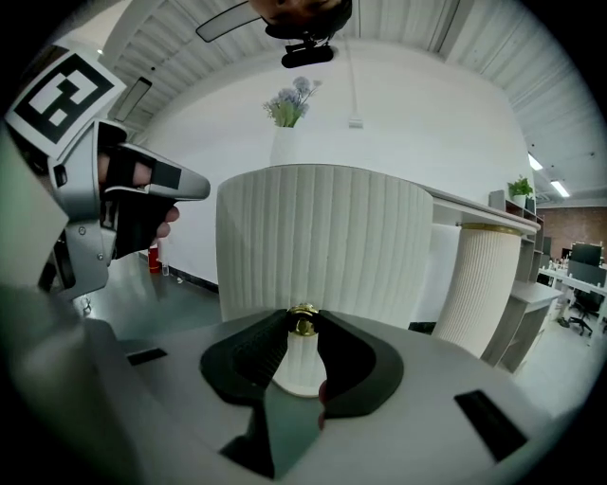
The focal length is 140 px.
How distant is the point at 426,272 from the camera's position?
2.350 feet

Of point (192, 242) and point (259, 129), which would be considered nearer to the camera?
point (259, 129)

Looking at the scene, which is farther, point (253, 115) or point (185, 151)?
point (185, 151)

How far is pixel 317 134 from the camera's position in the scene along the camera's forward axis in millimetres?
796

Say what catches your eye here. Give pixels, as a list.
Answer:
- little gold knob [303, 321]

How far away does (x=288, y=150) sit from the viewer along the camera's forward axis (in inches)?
14.21

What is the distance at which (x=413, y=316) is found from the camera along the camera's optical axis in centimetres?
75.4

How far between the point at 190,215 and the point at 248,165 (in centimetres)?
75.5

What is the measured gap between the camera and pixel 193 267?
1.162m

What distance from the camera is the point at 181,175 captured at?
0.302 feet

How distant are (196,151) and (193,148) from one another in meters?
0.079

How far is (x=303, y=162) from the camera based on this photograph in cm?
83.1

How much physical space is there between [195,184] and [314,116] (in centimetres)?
104.7

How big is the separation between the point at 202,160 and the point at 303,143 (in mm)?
943

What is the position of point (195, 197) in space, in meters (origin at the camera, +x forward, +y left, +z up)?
(0.116, 0.104, 0.041)

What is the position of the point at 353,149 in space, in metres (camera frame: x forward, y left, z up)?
(0.756, -0.300, 0.547)

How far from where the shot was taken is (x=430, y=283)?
71.5 cm

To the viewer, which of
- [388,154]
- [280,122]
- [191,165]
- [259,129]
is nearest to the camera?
[280,122]
